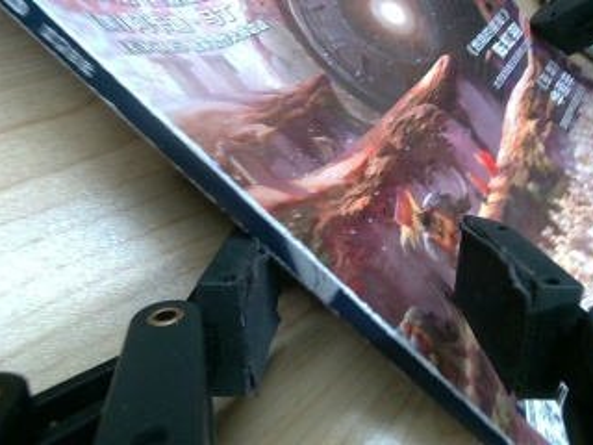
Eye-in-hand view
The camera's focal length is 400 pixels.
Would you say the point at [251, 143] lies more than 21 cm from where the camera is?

No

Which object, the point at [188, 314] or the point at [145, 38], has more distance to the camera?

The point at [145, 38]

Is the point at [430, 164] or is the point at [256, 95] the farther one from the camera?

The point at [430, 164]

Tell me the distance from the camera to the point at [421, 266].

Approximately 10.3 cm

